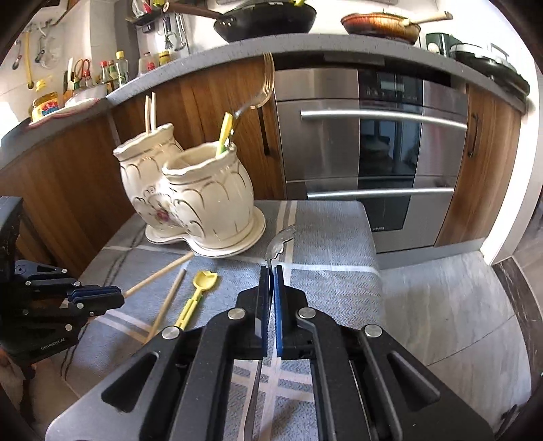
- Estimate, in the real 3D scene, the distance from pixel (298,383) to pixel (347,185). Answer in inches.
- 20.2 in
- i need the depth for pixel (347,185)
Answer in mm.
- That's 541 mm.
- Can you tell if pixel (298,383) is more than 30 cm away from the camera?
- No
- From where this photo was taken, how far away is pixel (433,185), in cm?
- Close to 50.2 cm.
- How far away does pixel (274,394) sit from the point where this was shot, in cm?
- Depth: 11.7 cm.
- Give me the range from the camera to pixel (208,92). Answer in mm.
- 410 mm, roughly.
